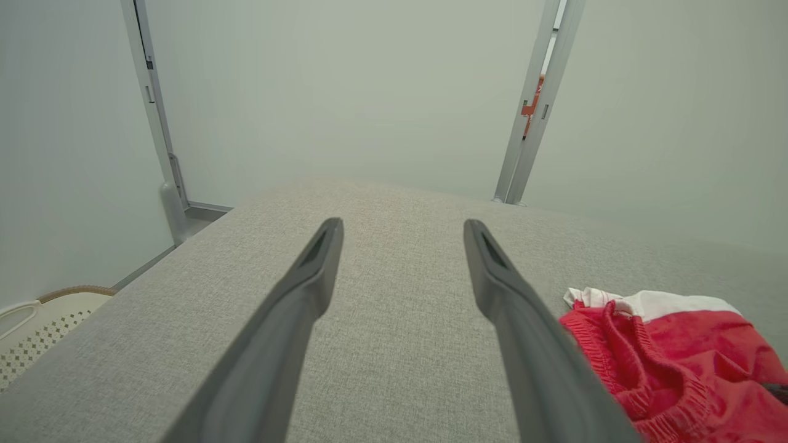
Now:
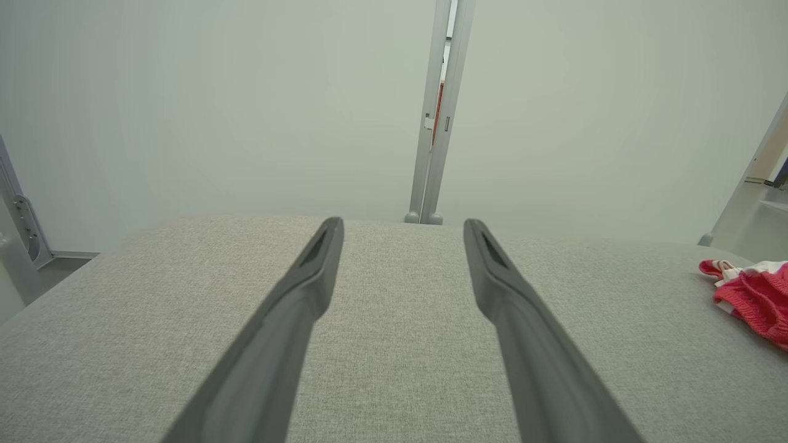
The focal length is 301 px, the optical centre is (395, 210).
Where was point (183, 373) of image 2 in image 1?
[336, 282]
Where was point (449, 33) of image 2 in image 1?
[557, 24]
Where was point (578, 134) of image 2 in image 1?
[692, 130]
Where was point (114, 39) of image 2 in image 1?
[255, 28]
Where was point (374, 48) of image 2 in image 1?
[480, 35]
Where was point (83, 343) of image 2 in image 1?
[260, 254]
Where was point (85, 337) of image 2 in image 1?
[260, 250]
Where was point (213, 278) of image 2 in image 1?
[346, 222]
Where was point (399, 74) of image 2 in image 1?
[501, 61]
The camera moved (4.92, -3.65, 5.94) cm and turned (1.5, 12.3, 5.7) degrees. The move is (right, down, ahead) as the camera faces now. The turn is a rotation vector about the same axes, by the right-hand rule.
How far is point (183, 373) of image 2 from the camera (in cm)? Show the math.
Same point in image 1: (336, 282)
Lens distortion: too large to triangulate
Estimated depth ≈ 22.4 cm
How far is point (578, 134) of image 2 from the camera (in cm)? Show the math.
Same point in image 1: (692, 130)
Lens distortion: too large to triangulate
Estimated depth ≈ 77.9 cm
